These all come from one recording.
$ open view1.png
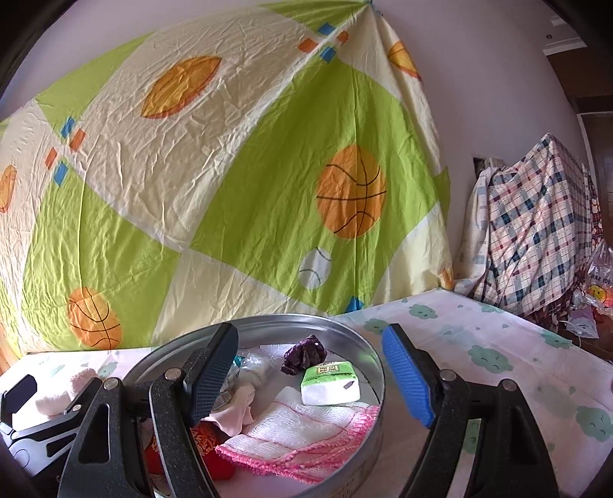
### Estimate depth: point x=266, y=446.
126 mm

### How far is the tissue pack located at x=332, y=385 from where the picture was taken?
184 mm

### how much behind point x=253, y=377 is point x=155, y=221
68 mm

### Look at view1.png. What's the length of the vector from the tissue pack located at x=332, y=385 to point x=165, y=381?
151 mm

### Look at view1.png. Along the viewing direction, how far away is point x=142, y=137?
274 mm

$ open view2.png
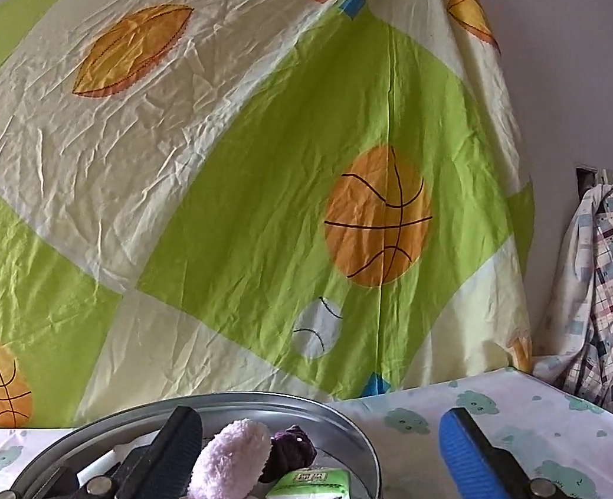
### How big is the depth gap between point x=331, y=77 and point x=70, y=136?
65 mm

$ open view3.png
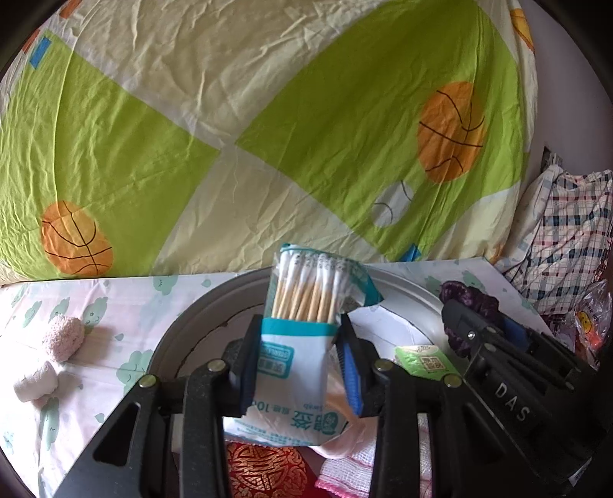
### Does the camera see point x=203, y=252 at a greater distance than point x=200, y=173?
yes

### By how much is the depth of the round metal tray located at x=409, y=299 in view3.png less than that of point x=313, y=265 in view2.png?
189 mm

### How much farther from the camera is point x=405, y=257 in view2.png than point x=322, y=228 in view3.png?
113 mm

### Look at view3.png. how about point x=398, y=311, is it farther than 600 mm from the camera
no

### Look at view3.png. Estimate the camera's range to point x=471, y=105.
207 mm

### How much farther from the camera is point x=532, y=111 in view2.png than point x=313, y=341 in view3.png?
376 mm

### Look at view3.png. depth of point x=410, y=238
339 mm

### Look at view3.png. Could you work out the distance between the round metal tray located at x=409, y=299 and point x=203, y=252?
262 mm

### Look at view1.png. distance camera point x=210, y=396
78 mm

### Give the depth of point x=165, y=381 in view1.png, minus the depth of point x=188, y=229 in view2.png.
-316 mm

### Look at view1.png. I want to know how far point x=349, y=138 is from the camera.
371 mm

